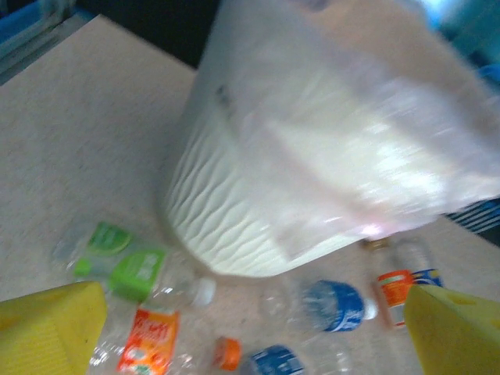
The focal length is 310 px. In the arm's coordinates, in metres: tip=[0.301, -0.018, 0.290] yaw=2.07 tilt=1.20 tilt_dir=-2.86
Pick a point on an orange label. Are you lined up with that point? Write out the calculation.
Orange label: at (148, 351)
Spot straight below the gripper: below the picture
Gap right in the picture ≈ 0.019 m
Gap up in the picture ≈ 0.017 m
Picture right, in the arm's axes = (cos(yaw), sin(yaw)) = (cos(2.07), sin(2.07)) = (-0.479, 0.878)
Picture up, in the arm's axes = (-sin(yaw), cos(yaw)) = (-0.878, -0.479)
Move = gap right × picture right + gap up × picture up = 0.019 × (-0.479, 0.878) + 0.017 × (-0.878, -0.479) = (-0.024, 0.009) m
Goal = tip + move = (0.301, -0.018) + (-0.024, 0.009) = (0.277, -0.009) m
Length of the move = √((-0.024)² + 0.009²) = 0.026 m
Lined up (within 0.02 m)? 0.026 ≥ 0.02, so no
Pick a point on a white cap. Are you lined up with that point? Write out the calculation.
White cap: at (207, 285)
Spot straight below the gripper: below the picture
Gap right in the picture ≈ 0.068 m
Gap up in the picture ≈ 0.088 m
Picture right, in the arm's axes = (cos(yaw), sin(yaw)) = (cos(2.07), sin(2.07)) = (-0.479, 0.878)
Picture up, in the arm's axes = (-sin(yaw), cos(yaw)) = (-0.878, -0.479)
Move = gap right × picture right + gap up × picture up = 0.068 × (-0.479, 0.878) + 0.088 × (-0.878, -0.479) = (-0.110, 0.018) m
Goal = tip + move = (0.301, -0.018) + (-0.110, 0.018) = (0.191, 0.000) m
Length of the move = √((-0.110)² + 0.018²) = 0.111 m
Lined up (within 0.02 m)? 0.111 ≥ 0.02, so no
